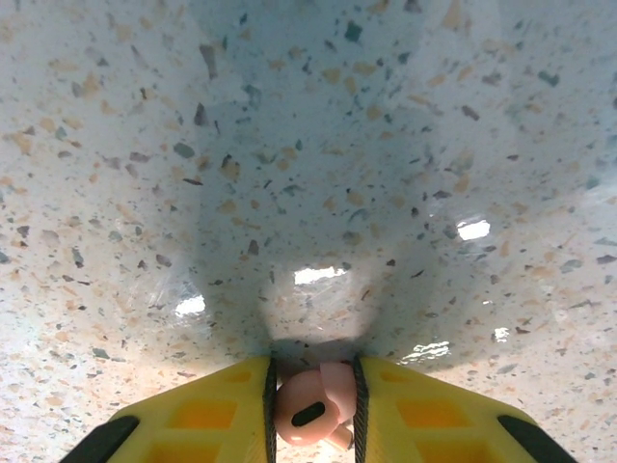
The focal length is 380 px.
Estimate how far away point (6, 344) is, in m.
0.091
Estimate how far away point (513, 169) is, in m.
0.065
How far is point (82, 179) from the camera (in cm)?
6.8
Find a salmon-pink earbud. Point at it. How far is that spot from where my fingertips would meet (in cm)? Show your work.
Where the fingertips would meet: pixel (315, 375), depth ≈ 9.3 cm
Salmon-pink earbud: pixel (306, 414), depth ≈ 8.1 cm
Ahead = object depth - fingertip depth = 8.1 - 9.3 = -1.2 cm
Right of the fingertips ≈ -0.2 cm
Down from the fingertips ≈ 0.4 cm
Straight-line distance = √(ahead² + right² + down²) = √((-1.2)² + (-0.2)² + 0.4²) = 1.3 cm
